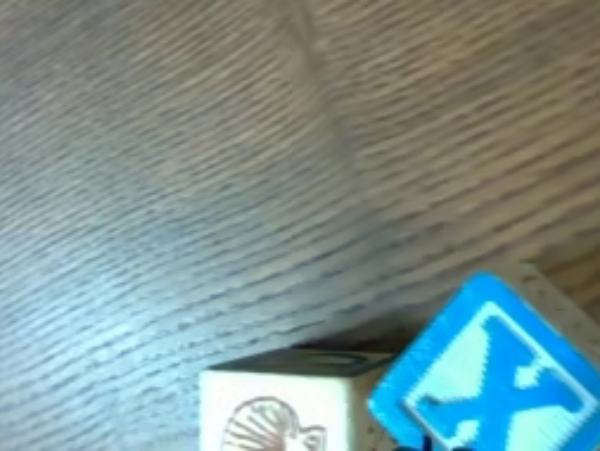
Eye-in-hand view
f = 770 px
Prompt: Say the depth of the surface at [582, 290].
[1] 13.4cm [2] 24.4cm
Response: 1

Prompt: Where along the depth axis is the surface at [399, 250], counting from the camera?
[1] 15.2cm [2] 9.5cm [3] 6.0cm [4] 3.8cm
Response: 1

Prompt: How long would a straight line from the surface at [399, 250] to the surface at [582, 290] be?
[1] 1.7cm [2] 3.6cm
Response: 2

